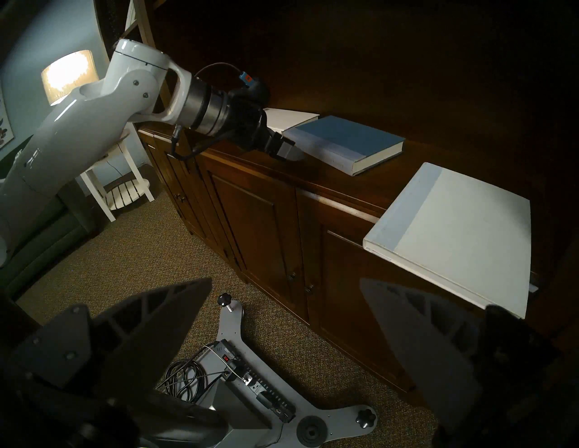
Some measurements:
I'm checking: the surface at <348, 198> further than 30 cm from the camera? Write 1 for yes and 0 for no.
1
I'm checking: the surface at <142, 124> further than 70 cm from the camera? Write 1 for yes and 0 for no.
1
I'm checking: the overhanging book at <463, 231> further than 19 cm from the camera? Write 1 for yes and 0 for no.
1
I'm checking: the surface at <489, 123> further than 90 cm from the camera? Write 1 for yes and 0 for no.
0
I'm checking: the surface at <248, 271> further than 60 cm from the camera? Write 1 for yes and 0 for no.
1
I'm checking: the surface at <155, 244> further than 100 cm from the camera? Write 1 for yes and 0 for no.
1
